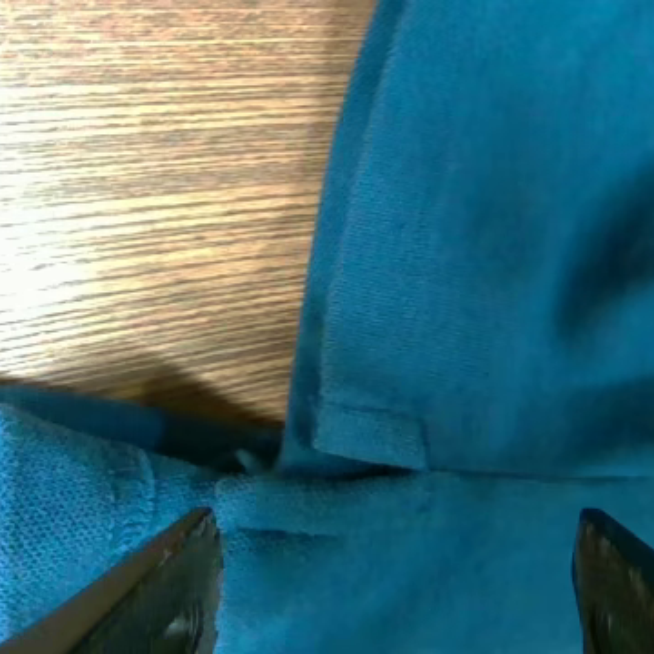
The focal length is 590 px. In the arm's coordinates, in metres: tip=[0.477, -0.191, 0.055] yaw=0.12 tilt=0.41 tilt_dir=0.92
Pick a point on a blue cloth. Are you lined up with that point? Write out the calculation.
Blue cloth: pixel (642, 318)
Spot straight below the gripper: (347, 453)
Offset right in the image ≈ 0.086 m
Offset up in the image ≈ 0.025 m
Image right, in the arm's axes = (cos(yaw), sin(yaw)) = (cos(0.12), sin(0.12)) = (0.993, 0.120)
Image up, in the arm's axes = (-sin(yaw), cos(yaw)) = (-0.120, 0.993)
Move = offset right · image right + offset up · image up = 0.086 · (0.993, 0.120) + 0.025 · (-0.120, 0.993) = (0.082, 0.035) m
New position = tip + move = (0.477, -0.191) + (0.082, 0.035) = (0.559, -0.156) m
Length of the move = √(0.082² + 0.035²) = 0.089 m
Lined up (within 0.02 m)? 0.089 ≥ 0.02, so no
